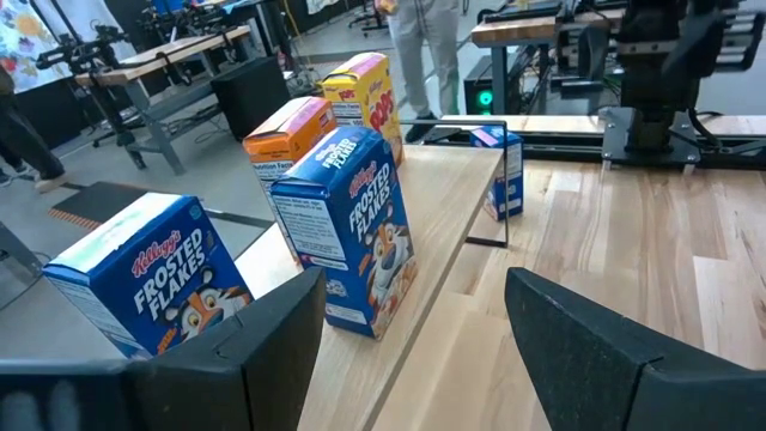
distance from the table at x=445, y=192 to the blue boxes at x=347, y=228 is roughly 7.9 inches
In reality, the blue boxes at x=347, y=228 is 3.1 inches wide.
The blue boxes at x=347, y=228 lies at roughly 8.5 inches from the camera.
